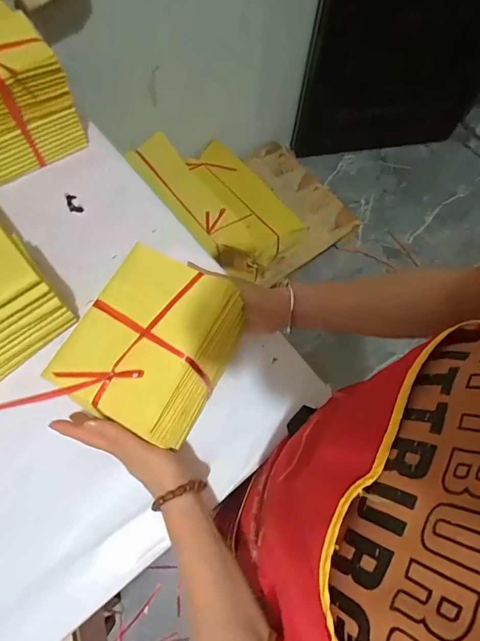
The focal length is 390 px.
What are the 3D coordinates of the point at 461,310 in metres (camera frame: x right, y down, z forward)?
(0.210, -0.009, 0.371)

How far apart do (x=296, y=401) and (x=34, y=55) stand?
1.823 feet

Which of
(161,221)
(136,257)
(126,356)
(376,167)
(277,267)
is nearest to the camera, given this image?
(126,356)

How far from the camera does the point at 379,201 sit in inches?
72.20

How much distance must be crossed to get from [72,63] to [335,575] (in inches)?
84.19

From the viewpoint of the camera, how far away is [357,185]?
1966 millimetres

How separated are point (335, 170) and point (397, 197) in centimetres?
31.9

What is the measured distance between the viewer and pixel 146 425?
0.338 meters

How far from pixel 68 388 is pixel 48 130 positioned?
435mm

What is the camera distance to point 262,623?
299mm

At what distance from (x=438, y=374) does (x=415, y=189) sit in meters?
1.958

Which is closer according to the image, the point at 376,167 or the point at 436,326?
the point at 436,326

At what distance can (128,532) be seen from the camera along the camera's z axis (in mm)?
419

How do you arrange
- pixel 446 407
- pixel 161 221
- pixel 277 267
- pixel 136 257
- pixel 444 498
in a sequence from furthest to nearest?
pixel 277 267 > pixel 161 221 > pixel 136 257 > pixel 446 407 > pixel 444 498

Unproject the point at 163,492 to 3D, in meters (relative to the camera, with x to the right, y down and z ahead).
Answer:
(-0.068, 0.154, 0.352)

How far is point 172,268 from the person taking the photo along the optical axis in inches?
15.75

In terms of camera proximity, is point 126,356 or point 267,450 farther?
point 267,450

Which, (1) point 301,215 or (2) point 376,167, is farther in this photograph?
(2) point 376,167

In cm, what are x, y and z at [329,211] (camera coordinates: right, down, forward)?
(36.2, -44.1, 158.8)

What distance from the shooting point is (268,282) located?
5.062 ft

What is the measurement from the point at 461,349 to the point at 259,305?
0.227 meters

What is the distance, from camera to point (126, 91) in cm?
170.5

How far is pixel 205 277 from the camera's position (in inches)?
14.72
